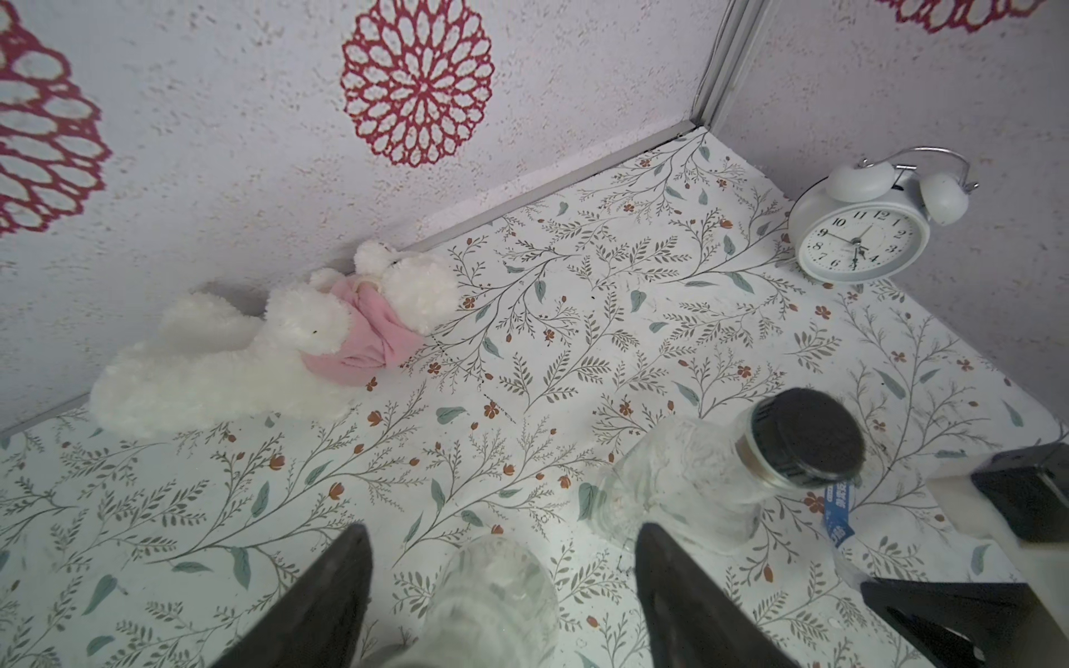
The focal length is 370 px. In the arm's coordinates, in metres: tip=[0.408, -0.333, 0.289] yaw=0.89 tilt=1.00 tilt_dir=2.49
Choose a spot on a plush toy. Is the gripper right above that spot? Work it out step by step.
Plush toy: at (224, 365)
Going straight down, the gripper lands at: (524, 555)
Error right in the picture ≈ -0.249 m
Error up in the picture ≈ 0.130 m
Picture right, in the arm's axes = (cos(yaw), sin(yaw)) = (cos(0.89), sin(0.89)) = (0.629, 0.777)
Picture up, in the arm's axes = (-sin(yaw), cos(yaw)) = (-0.777, 0.629)
Move = error right × picture right + error up × picture up = -0.249 × (0.629, 0.777) + 0.130 × (-0.777, 0.629) = (-0.258, -0.112) m
New position = tip + move = (0.408, -0.333) + (-0.258, -0.112) = (0.150, -0.445) m
Length of the move = √((-0.258)² + (-0.112)²) = 0.281 m
Lined up (within 0.02 m)? 0.281 ≥ 0.02, so no
